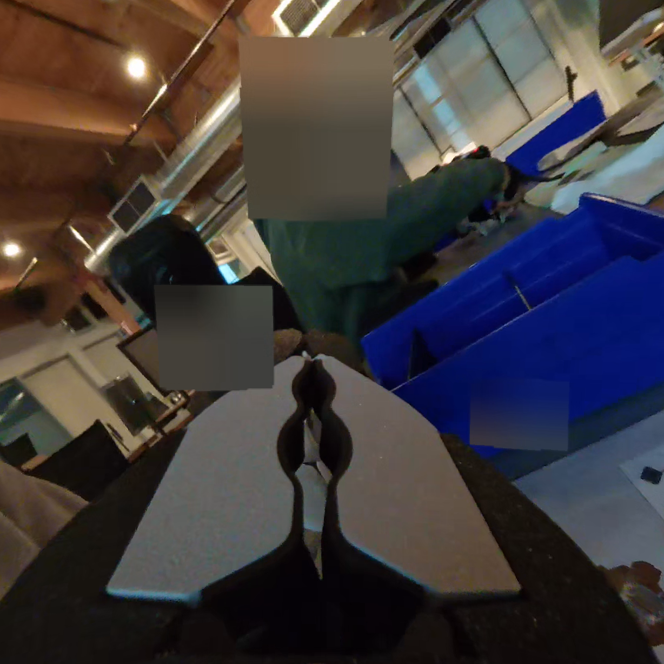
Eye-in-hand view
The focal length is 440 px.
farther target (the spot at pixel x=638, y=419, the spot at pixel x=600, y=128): spot at pixel x=600, y=128
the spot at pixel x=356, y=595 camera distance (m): 0.067
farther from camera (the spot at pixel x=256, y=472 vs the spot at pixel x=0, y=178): spot at pixel x=0, y=178
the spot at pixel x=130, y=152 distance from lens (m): 5.164
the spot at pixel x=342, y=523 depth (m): 0.070
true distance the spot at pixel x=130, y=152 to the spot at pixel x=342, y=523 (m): 5.910
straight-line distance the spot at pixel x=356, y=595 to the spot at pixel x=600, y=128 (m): 1.458
